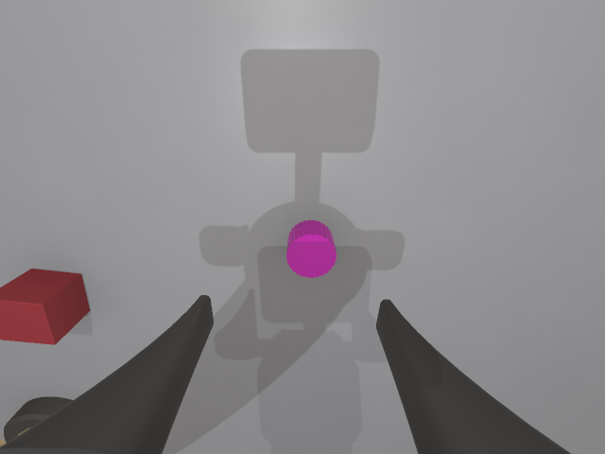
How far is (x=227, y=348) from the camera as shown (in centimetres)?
24.8

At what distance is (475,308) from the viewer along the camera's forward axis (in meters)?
0.23

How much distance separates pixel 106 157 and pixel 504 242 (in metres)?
0.28

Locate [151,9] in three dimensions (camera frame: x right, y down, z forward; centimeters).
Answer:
(-8.0, -11.5, 14.5)

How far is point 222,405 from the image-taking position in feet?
0.92

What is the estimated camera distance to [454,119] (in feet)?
0.55

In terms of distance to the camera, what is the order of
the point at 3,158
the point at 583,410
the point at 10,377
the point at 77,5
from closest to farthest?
the point at 77,5
the point at 3,158
the point at 10,377
the point at 583,410

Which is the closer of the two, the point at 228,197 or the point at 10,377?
the point at 228,197

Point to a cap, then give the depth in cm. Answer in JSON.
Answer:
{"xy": [311, 249], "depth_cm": 17.8}

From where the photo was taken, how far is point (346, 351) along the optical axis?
0.25 metres

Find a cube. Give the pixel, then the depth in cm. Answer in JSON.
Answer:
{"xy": [42, 305], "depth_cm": 18.1}

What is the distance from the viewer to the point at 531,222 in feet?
0.65

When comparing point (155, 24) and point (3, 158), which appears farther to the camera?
point (3, 158)

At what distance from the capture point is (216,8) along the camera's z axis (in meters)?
0.14

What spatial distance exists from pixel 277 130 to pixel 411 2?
9.8 centimetres

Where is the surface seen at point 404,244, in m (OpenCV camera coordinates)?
(0.076, 0.013, 0.204)

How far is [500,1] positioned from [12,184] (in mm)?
316

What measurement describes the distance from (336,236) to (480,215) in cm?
10.4

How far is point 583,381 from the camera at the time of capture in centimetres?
26.8
